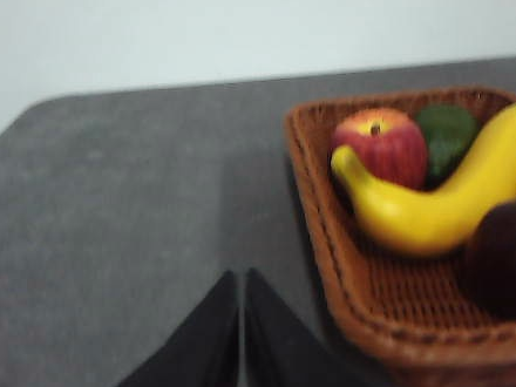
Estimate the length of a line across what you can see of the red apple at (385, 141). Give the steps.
Physical size ≈ 6.4 cm
Edges: (346, 118), (426, 165)
Size in the image = √((426 - 346)² + (165 - 118)²) = 93 px
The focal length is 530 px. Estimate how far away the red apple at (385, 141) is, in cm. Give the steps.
Depth = focal length · physical size / size in the image = 530 · 6.4 / 93 = 36.5 cm
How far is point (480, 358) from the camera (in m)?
0.208
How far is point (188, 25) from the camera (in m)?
0.689
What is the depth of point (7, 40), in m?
0.689
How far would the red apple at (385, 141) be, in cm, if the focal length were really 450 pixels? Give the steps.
Depth = focal length · physical size / size in the image = 450 · 6.4 / 93 = 31.0 cm
